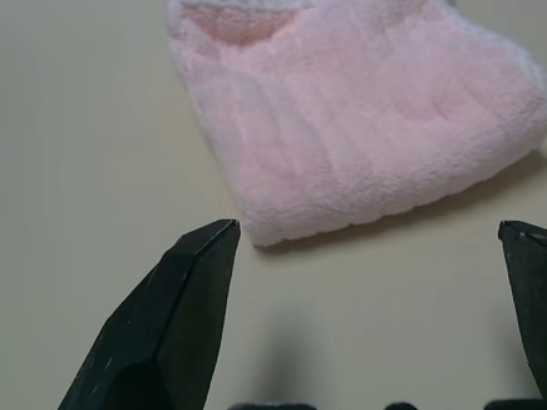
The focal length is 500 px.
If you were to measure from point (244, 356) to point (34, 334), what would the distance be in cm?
6.4

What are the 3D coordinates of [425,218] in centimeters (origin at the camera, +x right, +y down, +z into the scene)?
(5.7, 0.5, 17.9)

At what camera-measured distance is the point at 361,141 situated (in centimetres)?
18.4

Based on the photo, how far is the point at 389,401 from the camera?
14.0cm

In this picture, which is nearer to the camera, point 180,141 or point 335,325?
point 335,325

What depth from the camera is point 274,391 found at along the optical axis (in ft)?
0.471

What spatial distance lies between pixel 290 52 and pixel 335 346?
13.5 centimetres

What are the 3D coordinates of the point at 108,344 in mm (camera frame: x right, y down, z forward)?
(-26, 22, 82)

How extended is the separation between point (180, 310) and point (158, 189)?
106 mm

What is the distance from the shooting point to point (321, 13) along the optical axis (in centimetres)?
23.1

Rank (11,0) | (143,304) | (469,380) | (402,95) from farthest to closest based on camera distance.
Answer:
(11,0), (402,95), (469,380), (143,304)

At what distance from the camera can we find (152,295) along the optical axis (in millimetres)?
91

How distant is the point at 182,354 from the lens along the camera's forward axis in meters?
0.090

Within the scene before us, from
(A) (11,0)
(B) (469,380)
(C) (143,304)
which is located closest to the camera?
(C) (143,304)

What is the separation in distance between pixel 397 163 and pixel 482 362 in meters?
0.072

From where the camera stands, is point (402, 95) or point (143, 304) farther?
point (402, 95)

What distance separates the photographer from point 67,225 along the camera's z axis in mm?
180

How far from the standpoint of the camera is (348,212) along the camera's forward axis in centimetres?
17.2

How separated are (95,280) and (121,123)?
0.074 metres

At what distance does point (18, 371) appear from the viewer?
0.489ft

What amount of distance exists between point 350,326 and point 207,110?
10.3cm

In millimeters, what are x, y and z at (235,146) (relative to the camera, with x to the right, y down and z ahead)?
(-14, -22, 189)

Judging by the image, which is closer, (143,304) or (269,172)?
(143,304)
